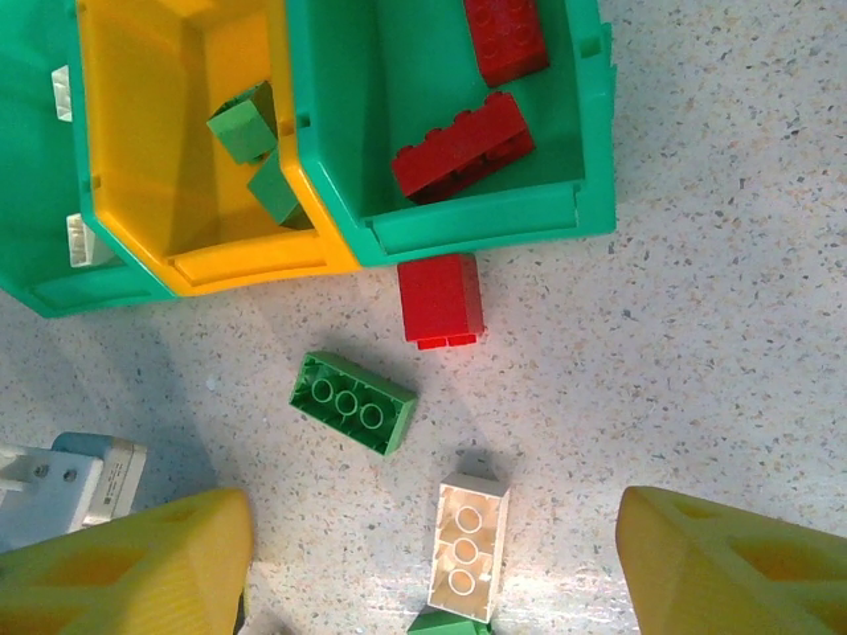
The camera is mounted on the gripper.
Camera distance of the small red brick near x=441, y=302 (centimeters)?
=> Looks like 24.4 cm.
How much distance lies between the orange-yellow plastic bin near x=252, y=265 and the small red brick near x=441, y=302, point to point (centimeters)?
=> The distance is about 10.8 cm.
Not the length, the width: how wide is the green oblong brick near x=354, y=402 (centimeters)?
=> The green oblong brick near x=354, y=402: about 3.5 cm.
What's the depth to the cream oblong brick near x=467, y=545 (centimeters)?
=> Somewhere near 25.3 cm.
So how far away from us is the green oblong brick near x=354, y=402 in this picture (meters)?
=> Around 0.284 m.
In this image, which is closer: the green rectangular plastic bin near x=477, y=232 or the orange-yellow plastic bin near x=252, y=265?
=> The green rectangular plastic bin is nearer the lens.
